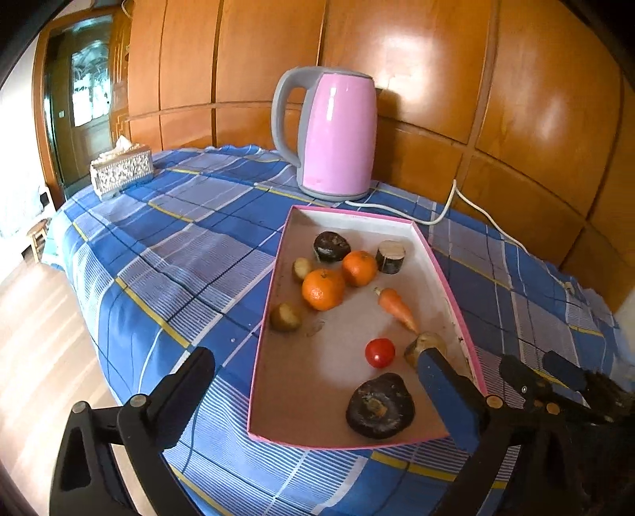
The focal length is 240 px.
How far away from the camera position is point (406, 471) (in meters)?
0.130

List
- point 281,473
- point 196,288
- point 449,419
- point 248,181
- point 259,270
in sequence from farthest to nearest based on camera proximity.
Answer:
point 248,181, point 259,270, point 196,288, point 281,473, point 449,419

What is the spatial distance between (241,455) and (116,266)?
285 millimetres

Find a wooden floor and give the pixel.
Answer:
(35, 357)

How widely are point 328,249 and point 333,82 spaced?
272mm

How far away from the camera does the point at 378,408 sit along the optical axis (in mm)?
143

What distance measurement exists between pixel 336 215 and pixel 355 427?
0.900 feet

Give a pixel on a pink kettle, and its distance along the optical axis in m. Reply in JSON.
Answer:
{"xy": [337, 135], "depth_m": 0.346}

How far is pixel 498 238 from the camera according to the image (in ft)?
1.328

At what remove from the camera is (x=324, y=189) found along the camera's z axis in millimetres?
408

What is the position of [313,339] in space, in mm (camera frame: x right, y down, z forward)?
(-1, 56, 210)

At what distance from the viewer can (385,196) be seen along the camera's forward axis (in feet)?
1.516

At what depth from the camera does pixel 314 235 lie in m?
0.331

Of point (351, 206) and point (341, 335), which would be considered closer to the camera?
point (341, 335)

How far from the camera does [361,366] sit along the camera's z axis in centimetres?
19.4

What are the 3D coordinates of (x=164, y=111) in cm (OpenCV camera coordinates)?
(-62.2, -67.9, 68.6)

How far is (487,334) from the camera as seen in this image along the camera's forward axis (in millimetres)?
237

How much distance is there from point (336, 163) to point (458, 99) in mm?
324

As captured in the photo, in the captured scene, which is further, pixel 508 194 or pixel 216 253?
pixel 508 194

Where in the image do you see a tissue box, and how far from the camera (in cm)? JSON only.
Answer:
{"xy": [121, 168], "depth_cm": 39.8}
